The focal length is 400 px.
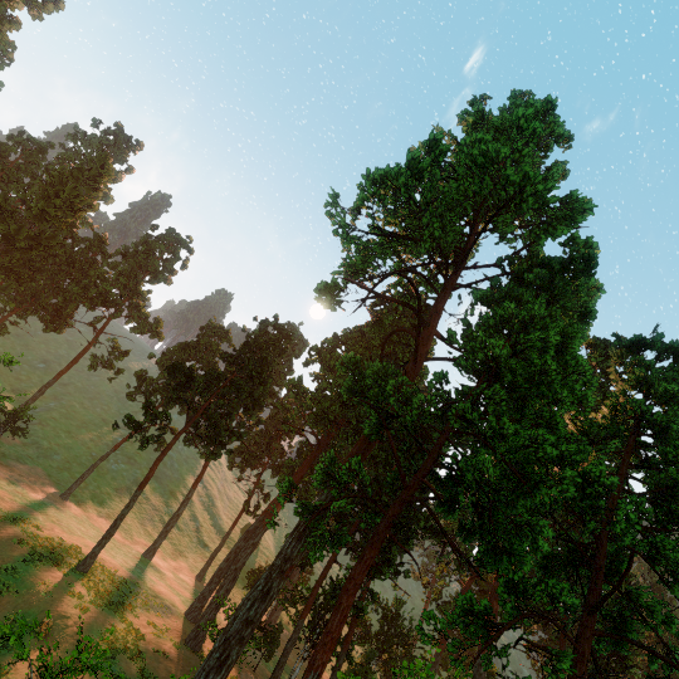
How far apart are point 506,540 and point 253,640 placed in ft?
76.1

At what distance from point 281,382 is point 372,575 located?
25923 mm

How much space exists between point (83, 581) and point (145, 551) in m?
14.4

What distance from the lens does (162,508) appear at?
2101 inches

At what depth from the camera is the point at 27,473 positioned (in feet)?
127

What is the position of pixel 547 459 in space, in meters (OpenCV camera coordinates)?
(8.30, 4.80, 15.93)

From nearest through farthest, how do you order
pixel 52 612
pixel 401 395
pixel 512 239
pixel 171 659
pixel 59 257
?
pixel 401 395 < pixel 52 612 < pixel 171 659 < pixel 512 239 < pixel 59 257

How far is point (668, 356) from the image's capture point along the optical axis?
22.5 metres

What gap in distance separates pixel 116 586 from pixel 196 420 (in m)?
13.2

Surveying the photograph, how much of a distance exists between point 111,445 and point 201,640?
125 feet

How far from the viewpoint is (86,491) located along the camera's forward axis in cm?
4490

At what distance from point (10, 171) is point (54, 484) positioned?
3693cm

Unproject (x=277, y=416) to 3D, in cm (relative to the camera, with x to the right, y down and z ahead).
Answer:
(-797, 1000, 5145)

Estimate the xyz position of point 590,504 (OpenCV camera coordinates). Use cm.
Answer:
(1027, 678, 1631)

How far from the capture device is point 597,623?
18135 mm

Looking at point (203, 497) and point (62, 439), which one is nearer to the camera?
point (62, 439)

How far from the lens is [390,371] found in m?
18.6

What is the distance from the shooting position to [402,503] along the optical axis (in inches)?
634

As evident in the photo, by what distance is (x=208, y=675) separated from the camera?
1776cm

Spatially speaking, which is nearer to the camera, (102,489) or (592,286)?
(592,286)

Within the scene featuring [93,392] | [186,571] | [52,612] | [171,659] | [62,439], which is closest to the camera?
[52,612]

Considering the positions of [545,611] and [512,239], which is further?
[545,611]

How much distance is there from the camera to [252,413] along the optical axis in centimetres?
3660
